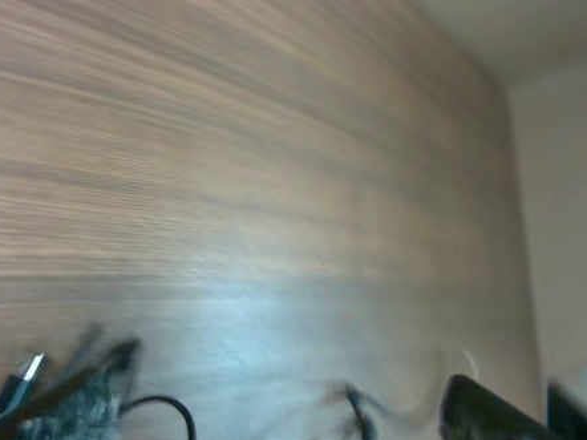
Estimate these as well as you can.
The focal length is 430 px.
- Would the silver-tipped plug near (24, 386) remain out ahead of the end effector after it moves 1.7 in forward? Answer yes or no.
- yes
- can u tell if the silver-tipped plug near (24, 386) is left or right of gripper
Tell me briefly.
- Left, that's it.
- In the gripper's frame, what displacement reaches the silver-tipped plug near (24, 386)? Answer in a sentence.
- The gripper should go 5.1 in to the left, 3.5 in down and 3.6 in forward.
